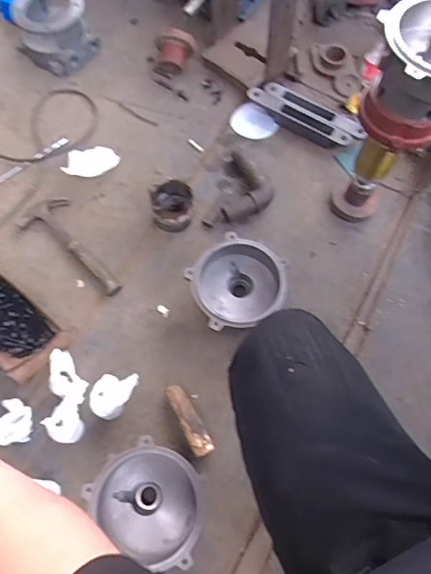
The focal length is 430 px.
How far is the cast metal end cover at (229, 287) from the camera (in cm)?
93.3
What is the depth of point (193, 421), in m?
0.848
